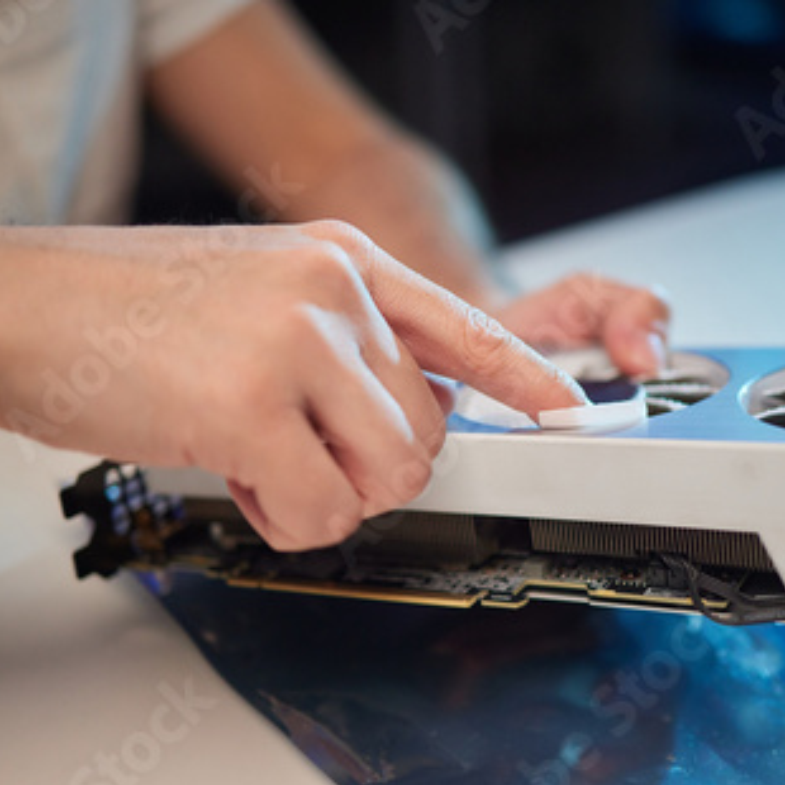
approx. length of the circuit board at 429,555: 20.0 centimetres.
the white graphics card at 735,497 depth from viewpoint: 36.7 centimetres.
